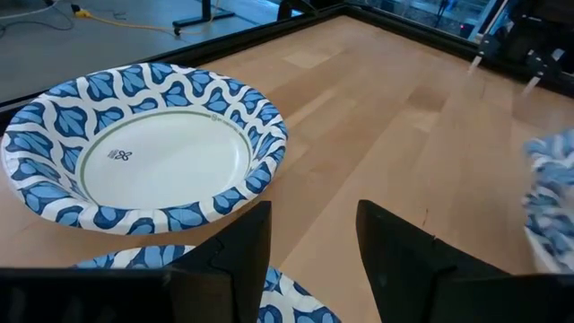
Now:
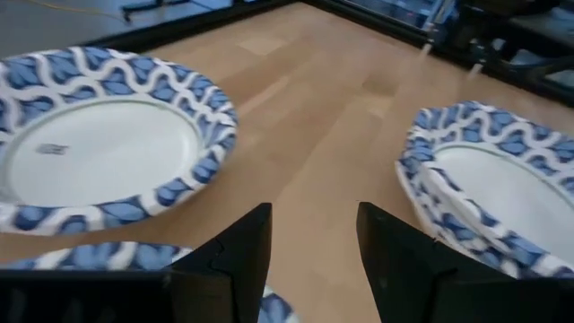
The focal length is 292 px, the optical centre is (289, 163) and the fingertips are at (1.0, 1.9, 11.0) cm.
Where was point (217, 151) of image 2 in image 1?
[269, 162]
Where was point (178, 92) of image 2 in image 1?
[230, 105]
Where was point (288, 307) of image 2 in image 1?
[338, 320]
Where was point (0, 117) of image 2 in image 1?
[81, 125]
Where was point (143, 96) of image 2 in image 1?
[199, 108]
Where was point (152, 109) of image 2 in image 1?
[206, 120]
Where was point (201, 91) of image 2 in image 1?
[253, 104]
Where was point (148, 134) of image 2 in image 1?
[202, 144]
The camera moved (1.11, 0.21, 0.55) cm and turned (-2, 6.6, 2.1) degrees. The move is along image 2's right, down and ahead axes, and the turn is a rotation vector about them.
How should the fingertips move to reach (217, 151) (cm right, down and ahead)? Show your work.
In image 1: (269, 162)
Lens distortion: small
With the camera's turn undone = (269, 162) rotated by (2, -6.6, -2.1) degrees = (235, 153)
Shift in x = 235 - 217 = 18 px
Pixels from centre = 235 - 289 = -54 px
Depth = (focal length * move right - pixels from centre * move ahead) / shift = (292 * 1.11 - (-54) * 0.55) / 18 = (324.12 - (-29.7)) / 18 = 353.82 / 18 = 19.7 cm
Right of the camera = (x - centre x) * depth / focal length = (217 - 289) * 19.7 / 292 = -4.9 cm
Down from the camera = (y - centre y) * depth / focal length = (151 - 163) * 19.7 / 292 = -0.8 cm
Offset = (right, down, depth) - fingertips = (-4.9, -0.8, 19.7) - (1.0, 1.9, 11.0) = (-5.9, -2.7, 8.7) cm
Would closing now pinch that exact spot? no
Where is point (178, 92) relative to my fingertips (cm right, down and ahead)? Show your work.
In image 1: (230, 105)
Lens distortion: small, but the point shifts too little to triangulate reliably
Depth: about 26.1 cm
Right of the camera = (x - centre x) * depth / focal length = (178 - 289) * 26.1 / 292 = -9.9 cm
Down from the camera = (y - centre y) * depth / focal length = (92 - 163) * 26.1 / 292 = -6.3 cm
Offset = (right, down, depth) - fingertips = (-9.9, -6.3, 26.1) - (1.0, 1.9, 11.0) = (-10.9, -8.2, 15.1) cm
Would closing now pinch that exact spot? no
